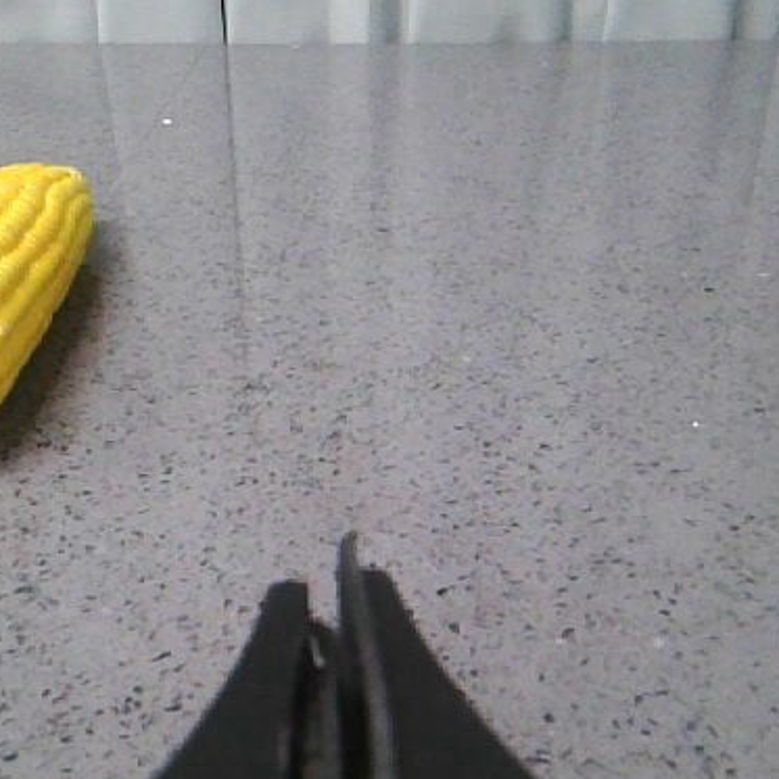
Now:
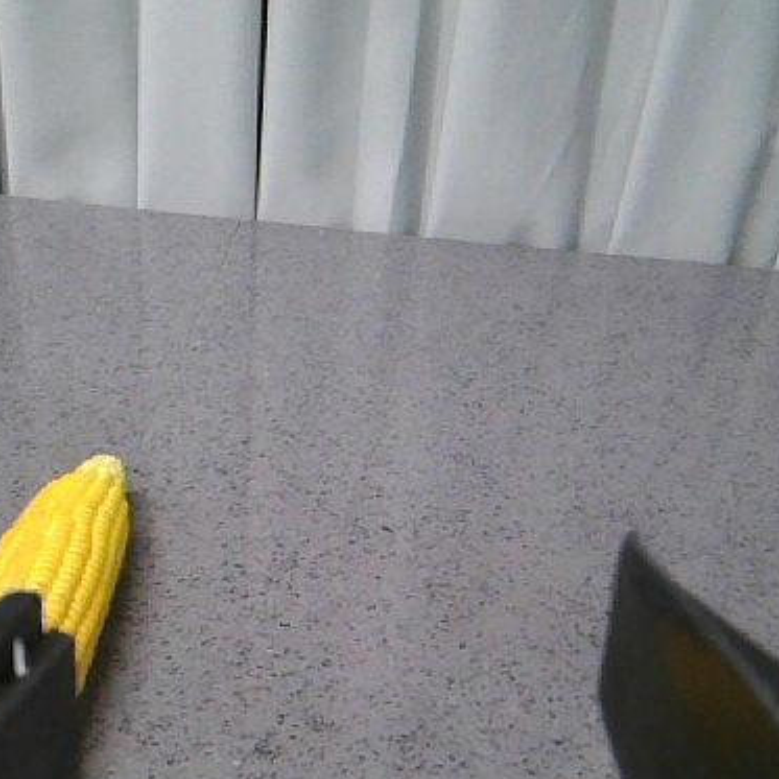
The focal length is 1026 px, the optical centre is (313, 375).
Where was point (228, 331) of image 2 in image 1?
[200, 113]
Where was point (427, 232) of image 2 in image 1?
[408, 38]
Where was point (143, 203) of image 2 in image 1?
[104, 37]
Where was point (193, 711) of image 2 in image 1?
[174, 365]
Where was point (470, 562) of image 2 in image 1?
[479, 247]
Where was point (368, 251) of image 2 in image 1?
[347, 55]
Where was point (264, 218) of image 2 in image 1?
[234, 40]
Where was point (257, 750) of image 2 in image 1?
[250, 388]
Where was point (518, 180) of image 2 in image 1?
out of view
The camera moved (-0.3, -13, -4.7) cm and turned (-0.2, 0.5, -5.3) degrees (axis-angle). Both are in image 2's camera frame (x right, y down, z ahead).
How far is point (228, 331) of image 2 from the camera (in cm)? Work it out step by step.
Match in image 1: (200, 113)
Lens distortion: small
Without the rotation = (200, 113) rotated by (0.2, -0.5, 5.3) degrees = (216, 99)
Shift in y = 99 - 331 = -232 px
Pixels from centre = 99 - 375 = -276 px
Depth = (focal length * move down - pixels from centre * move ahead) / shift = (1026 * (-13) - (-276) * (-4.7)) / (-232) = (-13338 - 1297.2) / (-232) = -14635.2 / (-232) = 63.1 cm
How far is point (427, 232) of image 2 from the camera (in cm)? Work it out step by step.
Match in image 1: (408, 38)
Lens distortion: small
Without the rotation = (408, 38) rotated by (0.2, -0.5, 5.3) degrees = (430, 44)
Shift in y = 44 - 232 = -188 px
Pixels from centre = 44 - 375 = -331 px
Depth = (focal length * move down - pixels from centre * move ahead) / shift = (1026 * (-13) - (-331) * (-4.7)) / (-188) = (-13338 - 1555.7) / (-188) = -14893.7 / (-188) = 79.2 cm
